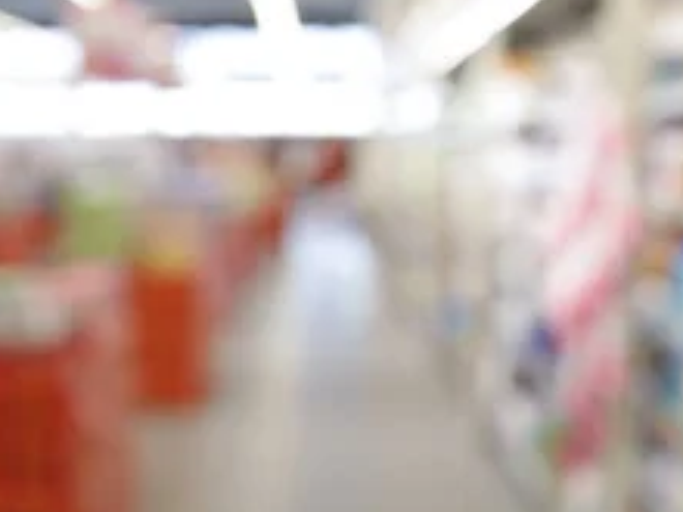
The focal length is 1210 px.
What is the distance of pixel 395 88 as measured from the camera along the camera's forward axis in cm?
1645

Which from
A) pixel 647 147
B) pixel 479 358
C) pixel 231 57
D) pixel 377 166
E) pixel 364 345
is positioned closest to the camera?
pixel 647 147

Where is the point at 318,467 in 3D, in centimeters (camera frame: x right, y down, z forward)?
(-15, 125, 721)

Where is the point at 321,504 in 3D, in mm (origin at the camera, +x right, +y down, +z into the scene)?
(-116, 1313, 6445)

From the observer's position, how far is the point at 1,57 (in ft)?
82.0

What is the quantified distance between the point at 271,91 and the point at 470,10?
2227 centimetres

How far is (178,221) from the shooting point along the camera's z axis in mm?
10232

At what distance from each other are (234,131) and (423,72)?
19.1 m

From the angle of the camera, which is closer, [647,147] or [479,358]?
[647,147]

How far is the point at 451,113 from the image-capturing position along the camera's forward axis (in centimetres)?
1123

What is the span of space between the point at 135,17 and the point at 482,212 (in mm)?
5500

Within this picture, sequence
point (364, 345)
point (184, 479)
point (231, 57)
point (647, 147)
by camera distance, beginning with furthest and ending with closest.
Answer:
point (231, 57), point (364, 345), point (184, 479), point (647, 147)

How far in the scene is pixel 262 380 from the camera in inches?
392

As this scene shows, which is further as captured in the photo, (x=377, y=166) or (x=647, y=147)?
(x=377, y=166)

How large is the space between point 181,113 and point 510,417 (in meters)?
23.5

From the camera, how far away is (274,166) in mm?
36319

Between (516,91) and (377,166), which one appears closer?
(516,91)

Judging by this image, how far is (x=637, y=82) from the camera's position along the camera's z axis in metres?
4.25

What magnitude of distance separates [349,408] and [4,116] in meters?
17.5

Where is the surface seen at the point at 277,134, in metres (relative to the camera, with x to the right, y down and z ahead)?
(-1.86, -3.47, 34.77)

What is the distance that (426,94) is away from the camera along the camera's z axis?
13.3 m

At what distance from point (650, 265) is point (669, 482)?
0.84 metres

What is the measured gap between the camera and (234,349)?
11.5 meters
